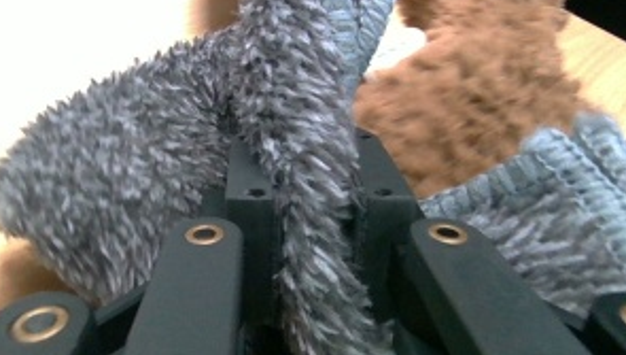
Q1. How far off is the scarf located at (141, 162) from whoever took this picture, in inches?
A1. 4.5

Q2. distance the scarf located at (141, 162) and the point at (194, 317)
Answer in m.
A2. 0.069

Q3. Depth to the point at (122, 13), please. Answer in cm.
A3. 35.4

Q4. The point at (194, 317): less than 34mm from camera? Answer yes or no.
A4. No.

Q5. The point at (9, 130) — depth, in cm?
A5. 26.0

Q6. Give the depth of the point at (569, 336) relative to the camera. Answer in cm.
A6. 5.6

